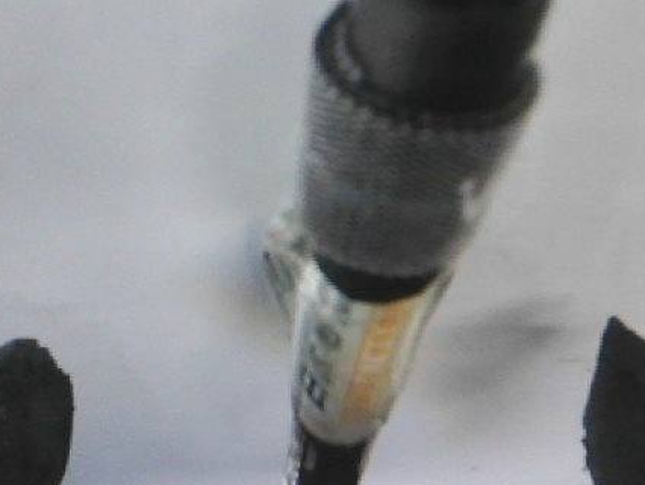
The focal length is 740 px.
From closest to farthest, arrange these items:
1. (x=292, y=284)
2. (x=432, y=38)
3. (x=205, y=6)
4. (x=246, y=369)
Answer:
(x=432, y=38)
(x=205, y=6)
(x=292, y=284)
(x=246, y=369)

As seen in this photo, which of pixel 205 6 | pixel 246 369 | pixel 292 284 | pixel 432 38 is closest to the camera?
pixel 432 38

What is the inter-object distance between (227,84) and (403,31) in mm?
37

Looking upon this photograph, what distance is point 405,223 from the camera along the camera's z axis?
0.08m

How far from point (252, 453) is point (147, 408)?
0.03 metres

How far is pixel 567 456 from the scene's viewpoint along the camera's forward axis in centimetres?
18.2

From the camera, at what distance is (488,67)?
0.07 m

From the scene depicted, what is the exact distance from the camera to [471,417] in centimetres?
17.0

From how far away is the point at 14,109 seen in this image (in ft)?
0.34

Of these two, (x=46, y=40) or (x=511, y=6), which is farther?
(x=46, y=40)

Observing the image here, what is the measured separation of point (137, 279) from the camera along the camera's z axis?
13.5cm

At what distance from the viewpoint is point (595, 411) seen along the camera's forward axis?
10.5 centimetres

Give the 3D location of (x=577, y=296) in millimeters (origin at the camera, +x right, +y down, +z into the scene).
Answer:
(45, 10, 133)

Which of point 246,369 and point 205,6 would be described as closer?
point 205,6

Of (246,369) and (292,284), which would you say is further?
(246,369)

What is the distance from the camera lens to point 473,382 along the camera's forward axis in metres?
0.16

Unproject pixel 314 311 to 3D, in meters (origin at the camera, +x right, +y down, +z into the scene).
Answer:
(-0.001, 0.008, 0.083)

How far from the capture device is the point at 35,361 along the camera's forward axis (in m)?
0.10

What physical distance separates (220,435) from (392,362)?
0.357 feet

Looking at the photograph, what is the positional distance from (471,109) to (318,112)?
0.049ft

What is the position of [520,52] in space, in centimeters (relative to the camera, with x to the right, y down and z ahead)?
(2.1, -2.0, 7.7)

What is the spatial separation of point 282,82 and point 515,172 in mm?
37

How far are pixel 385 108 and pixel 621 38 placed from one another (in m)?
0.04
